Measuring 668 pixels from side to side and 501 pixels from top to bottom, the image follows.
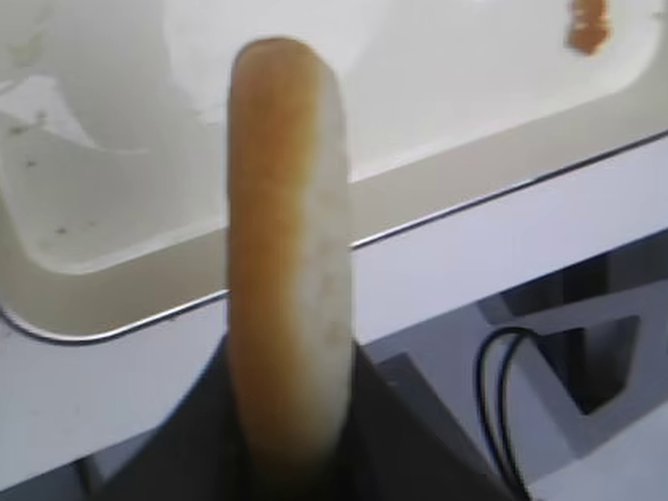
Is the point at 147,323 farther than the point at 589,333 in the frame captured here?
No

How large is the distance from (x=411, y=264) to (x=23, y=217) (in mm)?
141

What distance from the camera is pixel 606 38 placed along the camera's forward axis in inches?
10.99

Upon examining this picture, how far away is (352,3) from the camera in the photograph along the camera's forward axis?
0.237 m

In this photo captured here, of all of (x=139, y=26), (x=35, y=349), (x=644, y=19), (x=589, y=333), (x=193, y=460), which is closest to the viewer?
(x=193, y=460)

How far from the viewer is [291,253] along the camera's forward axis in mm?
86

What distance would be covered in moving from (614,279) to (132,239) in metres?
0.352

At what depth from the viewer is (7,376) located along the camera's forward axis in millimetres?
249

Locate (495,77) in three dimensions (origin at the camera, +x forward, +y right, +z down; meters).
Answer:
(0.271, 0.056, -0.060)

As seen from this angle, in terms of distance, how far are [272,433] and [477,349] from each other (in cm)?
44.9

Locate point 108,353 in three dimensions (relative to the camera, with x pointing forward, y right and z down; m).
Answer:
(0.261, -0.076, 0.035)

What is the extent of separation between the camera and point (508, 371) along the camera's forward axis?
50.6cm

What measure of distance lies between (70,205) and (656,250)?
0.345 meters

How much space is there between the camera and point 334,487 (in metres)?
0.090

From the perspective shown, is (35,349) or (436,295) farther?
(436,295)

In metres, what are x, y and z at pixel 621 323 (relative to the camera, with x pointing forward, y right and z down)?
(0.501, 0.177, 0.045)

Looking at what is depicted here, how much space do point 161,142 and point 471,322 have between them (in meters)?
0.356

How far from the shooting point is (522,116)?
0.284 meters

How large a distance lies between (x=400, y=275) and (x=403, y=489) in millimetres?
223

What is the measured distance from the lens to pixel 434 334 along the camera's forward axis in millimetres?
550

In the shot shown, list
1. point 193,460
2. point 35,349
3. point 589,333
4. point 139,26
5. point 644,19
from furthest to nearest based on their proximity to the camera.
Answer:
point 589,333 > point 644,19 > point 35,349 > point 139,26 > point 193,460

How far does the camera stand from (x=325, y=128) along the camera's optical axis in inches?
3.57

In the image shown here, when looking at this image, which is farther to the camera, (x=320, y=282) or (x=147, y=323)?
(x=147, y=323)
